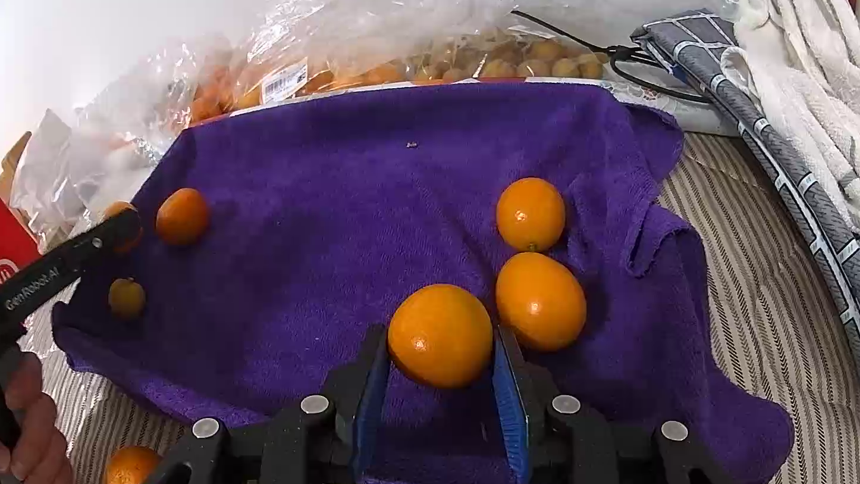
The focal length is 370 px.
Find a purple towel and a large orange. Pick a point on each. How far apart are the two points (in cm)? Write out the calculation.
Purple towel: pixel (348, 203), depth ≈ 20.4 cm
Large orange: pixel (441, 331), depth ≈ 10.3 cm
Gap across the image ≈ 7.1 cm
Depth gap = 20.4 - 10.3 = 10.1 cm
Straight-line distance = sqrt(gap across the image^2 + depth gap^2) = sqrt(7.1^2 + 10.1^2) = 12.3 cm
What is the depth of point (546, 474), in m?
0.063
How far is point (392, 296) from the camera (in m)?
0.159
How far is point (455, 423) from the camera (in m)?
0.119
